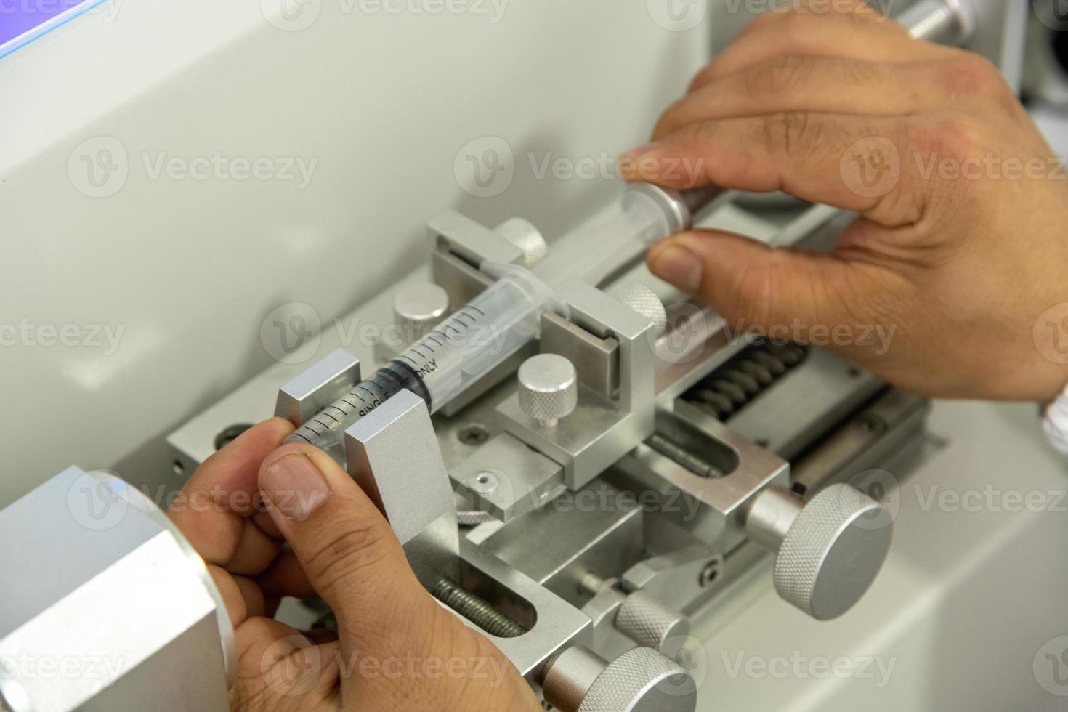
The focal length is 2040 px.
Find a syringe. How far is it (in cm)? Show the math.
Location: (507, 312)
Edges: (286, 440), (715, 190)
Apparent size = sqrt((715 - 286)^2 + (440 - 190)^2) = 497 px
Physical size ≈ 12.3 cm
Depth = focal length * physical size / apparent size = 2040 * 12.3 / 497 = 50.5 cm
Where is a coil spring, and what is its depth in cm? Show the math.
Location: (745, 378)
Edges: (694, 405), (803, 346)
Apparent size = sqrt((803 - 694)^2 + (405 - 346)^2) = 124 px
Physical size ≈ 3.4 cm
Depth = focal length * physical size / apparent size = 2040 * 3.4 / 124 = 55.9 cm
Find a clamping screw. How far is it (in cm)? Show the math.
Location: (548, 389)
Edges: (545, 354), (550, 427)
Apparent size = sqrt((550 - 545)^2 + (427 - 354)^2) = 73 px
Physical size ≈ 1.8 cm
Depth = focal length * physical size / apparent size = 2040 * 1.8 / 73 = 50.3 cm
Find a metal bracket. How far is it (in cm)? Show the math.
Location: (597, 375)
Edges: (572, 489), (614, 299)
Apparent size = sqrt((614 - 572)^2 + (489 - 299)^2) = 195 px
Physical size ≈ 4.7 cm
Depth = focal length * physical size / apparent size = 2040 * 4.7 / 195 = 49.2 cm
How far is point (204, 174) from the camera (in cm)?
49.0
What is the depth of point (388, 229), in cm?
54.8
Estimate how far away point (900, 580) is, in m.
0.547
